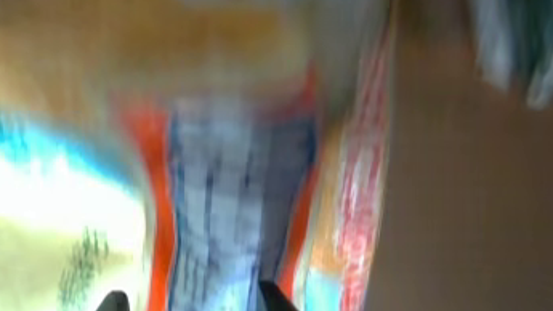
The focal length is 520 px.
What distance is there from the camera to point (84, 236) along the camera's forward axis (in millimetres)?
129

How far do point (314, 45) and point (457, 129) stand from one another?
51 millimetres

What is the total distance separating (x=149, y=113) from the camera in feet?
0.400

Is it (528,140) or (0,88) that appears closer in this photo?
(0,88)

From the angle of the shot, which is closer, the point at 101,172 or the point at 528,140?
the point at 101,172

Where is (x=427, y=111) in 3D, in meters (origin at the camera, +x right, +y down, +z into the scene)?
(0.039, -0.012, 0.147)

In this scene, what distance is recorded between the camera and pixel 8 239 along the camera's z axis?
128mm

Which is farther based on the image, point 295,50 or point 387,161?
point 387,161

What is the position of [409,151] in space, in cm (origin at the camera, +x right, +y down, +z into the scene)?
(3.5, -0.1, 15.2)

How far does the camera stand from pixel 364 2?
0.127 m

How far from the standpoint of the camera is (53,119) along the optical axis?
0.118m

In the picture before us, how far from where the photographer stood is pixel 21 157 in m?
0.120

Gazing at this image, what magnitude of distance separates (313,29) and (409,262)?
0.276 ft

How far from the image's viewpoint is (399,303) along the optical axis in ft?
0.587

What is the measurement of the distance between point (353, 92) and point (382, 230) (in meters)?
0.047

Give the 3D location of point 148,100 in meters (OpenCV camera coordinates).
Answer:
(-0.031, -0.013, 0.121)

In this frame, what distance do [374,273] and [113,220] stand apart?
0.084m

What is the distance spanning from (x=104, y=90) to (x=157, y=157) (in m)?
0.021

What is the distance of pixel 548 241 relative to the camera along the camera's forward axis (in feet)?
0.592

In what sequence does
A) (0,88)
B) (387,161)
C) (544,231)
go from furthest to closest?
(544,231)
(387,161)
(0,88)

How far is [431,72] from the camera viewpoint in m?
0.142

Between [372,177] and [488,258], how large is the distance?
2.13 inches

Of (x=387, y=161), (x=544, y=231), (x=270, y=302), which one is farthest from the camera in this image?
(x=544, y=231)
